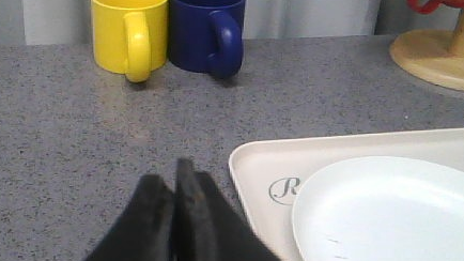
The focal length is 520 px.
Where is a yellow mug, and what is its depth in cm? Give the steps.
Position in the image: (127, 10)
Endpoints: (93, 32), (166, 32)
Span in the image = 166 - 93 = 73 px
Actual span ~ 8.3 cm
Depth = focal length * actual span / span in the image = 520 * 8.3 / 73 = 59.1 cm
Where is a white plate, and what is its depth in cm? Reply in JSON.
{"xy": [405, 240], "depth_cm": 38.0}
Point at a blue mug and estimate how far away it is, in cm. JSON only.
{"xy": [206, 10], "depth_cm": 56.6}
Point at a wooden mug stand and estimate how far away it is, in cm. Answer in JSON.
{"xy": [458, 59], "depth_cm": 61.8}
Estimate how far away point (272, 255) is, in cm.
8.2
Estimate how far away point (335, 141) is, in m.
0.47
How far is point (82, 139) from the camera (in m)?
0.48
